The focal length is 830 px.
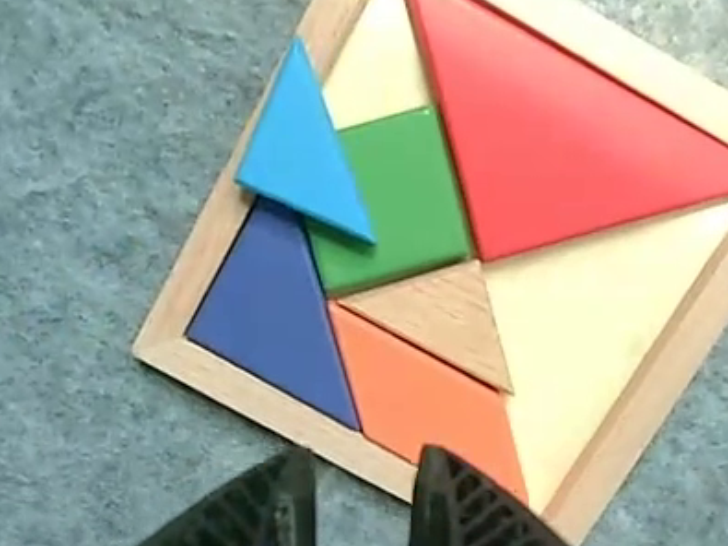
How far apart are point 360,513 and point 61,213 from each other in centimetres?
10.7

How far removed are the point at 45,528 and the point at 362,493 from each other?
0.085 meters

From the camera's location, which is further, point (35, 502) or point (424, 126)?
point (35, 502)

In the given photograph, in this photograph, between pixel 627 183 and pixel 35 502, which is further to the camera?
pixel 35 502

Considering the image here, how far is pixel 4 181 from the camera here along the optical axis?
0.672 ft

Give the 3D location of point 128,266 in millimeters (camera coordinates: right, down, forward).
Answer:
(-58, -2, 207)

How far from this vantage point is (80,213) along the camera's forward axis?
0.205 meters

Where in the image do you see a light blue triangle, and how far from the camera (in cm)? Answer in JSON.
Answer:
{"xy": [305, 152], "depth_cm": 18.2}

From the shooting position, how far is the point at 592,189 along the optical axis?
19.0 cm

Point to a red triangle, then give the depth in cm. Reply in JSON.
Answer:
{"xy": [557, 113], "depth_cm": 18.8}

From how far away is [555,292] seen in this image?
0.201 metres

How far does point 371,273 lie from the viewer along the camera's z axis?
194 mm

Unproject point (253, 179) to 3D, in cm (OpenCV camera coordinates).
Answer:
(-2.4, -2.0, 18.3)

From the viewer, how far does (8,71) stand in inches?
7.92

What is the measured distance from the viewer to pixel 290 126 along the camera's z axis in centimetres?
18.2

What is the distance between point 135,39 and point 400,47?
2.45 inches

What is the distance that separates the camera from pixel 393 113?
0.197 metres
